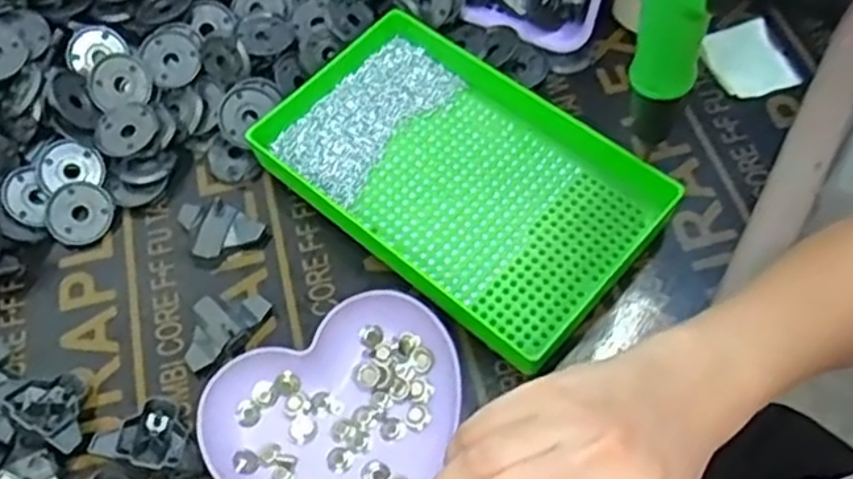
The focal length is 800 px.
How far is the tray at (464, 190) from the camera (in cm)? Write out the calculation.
Edge pixels: (327, 64), (612, 287)
Physical size: about 24.3 cm
Size in the image = sqrt((612 - 327)^2 + (287 - 64)^2) = 362 px
Depth = focal length * physical size / size in the image = 800 * 24.3 / 362 = 53.7 cm
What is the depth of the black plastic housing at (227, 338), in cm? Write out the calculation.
Edge pixels: (259, 294), (190, 372)
Physical size: about 6.6 cm
Size in the image = sqrt((259 - 190)^2 + (372 - 294)^2) = 104 px
Depth = focal length * physical size / size in the image = 800 * 6.6 / 104 = 50.8 cm
